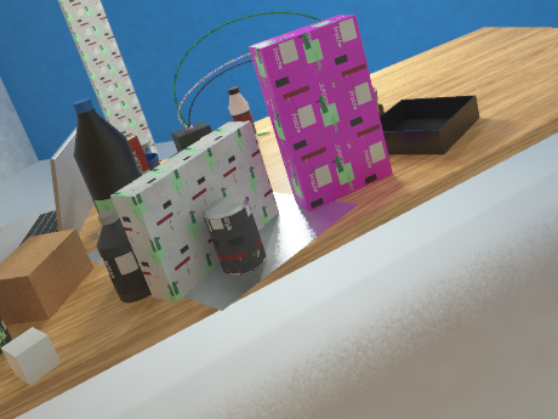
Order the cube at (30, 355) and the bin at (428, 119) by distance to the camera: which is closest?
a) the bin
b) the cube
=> b
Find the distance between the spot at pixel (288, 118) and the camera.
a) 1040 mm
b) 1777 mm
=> a
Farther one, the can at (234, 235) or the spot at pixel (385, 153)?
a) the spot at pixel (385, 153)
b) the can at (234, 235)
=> a
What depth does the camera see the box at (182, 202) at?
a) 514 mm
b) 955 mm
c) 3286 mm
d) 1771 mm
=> b
